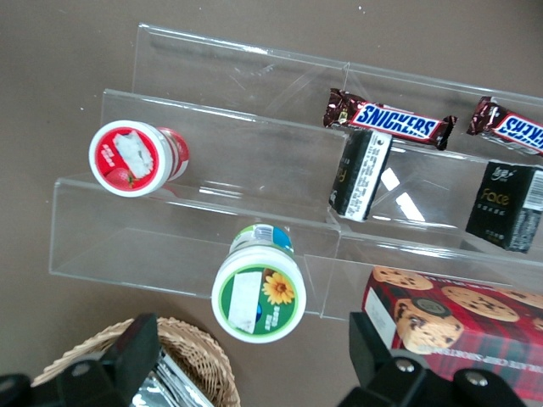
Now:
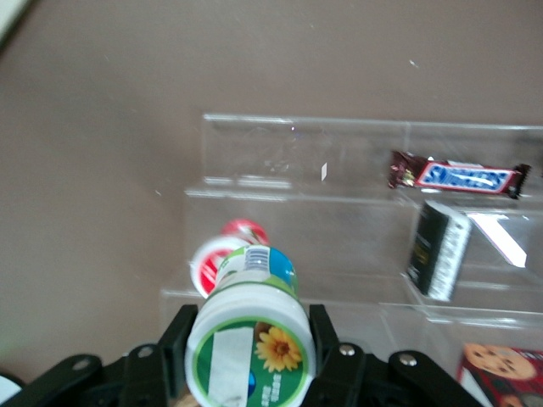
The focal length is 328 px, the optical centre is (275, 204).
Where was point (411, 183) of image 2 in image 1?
[345, 121]
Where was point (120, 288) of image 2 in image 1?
[25, 212]
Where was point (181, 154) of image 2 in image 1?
[112, 67]
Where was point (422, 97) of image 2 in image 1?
[366, 43]
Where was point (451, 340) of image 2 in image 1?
[361, 260]
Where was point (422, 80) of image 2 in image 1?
[367, 25]
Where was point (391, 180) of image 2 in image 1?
[326, 117]
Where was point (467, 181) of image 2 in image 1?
[399, 125]
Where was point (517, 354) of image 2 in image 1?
[421, 276]
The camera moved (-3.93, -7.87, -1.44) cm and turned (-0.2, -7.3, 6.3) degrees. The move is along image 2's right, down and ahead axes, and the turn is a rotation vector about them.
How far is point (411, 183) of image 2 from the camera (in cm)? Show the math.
In image 1: (345, 121)
Lens distortion: small
Corrected for the turn = (345, 121) rotated by (0.2, 7.3, -6.3) degrees = (380, 107)
Disparity in y = 107 − 183 = -76 px
Pixels from centre = 107 − 204 = -97 px
Depth = (focal length × move down − pixels from centre × move ahead) / disparity = (328 × (-7.87) − (-97) × (-1.44)) / (-76) = (-2581.36 − 139.68) / (-76) = -2721.04 / (-76) = 35.8 cm
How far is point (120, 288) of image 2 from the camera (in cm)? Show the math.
In image 1: (25, 212)
Lens distortion: small
Corrected for the turn = (25, 212) rotated by (0.2, 7.3, -6.3) degrees = (88, 233)
Disparity in y = 233 − 288 = -55 px
Pixels from centre = 233 − 204 = 29 px
Depth = (focal length × move down − pixels from centre × move ahead) / disparity = (328 × (-7.87) − 29 × (-1.44)) / (-55) = (-2581.36 − (-41.76)) / (-55) = -2539.6 / (-55) = 46.2 cm
